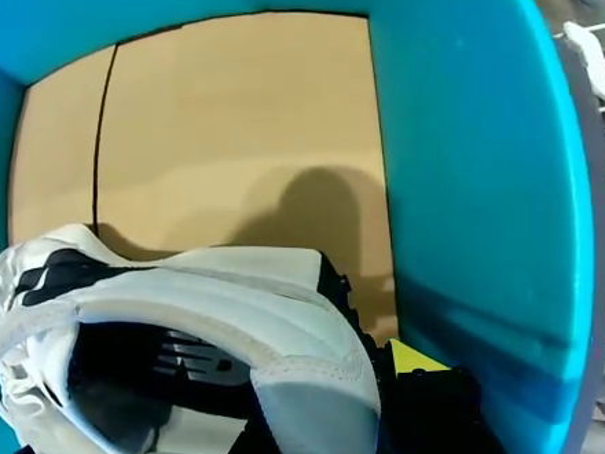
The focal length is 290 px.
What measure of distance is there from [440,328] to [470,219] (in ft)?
0.196

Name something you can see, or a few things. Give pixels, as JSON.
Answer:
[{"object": "shoe", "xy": [184, 310]}]

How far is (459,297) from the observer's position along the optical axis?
103mm

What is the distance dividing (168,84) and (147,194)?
79mm

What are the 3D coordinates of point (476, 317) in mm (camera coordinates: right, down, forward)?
(64, 35, 91)

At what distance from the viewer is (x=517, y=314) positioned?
0.221 ft

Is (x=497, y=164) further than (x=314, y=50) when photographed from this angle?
No

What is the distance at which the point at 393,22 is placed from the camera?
0.135 metres

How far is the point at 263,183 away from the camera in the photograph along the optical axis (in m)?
0.177

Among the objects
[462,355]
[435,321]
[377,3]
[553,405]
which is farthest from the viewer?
[377,3]

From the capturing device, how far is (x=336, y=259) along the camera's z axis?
0.580 feet

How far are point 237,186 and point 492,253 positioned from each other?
0.145 m

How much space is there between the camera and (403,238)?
0.521 feet

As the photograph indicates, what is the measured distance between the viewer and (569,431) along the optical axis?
0.607 ft

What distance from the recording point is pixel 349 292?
176mm

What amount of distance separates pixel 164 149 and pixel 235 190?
0.200 feet

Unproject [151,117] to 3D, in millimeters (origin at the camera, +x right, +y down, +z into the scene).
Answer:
(-111, -75, 175)
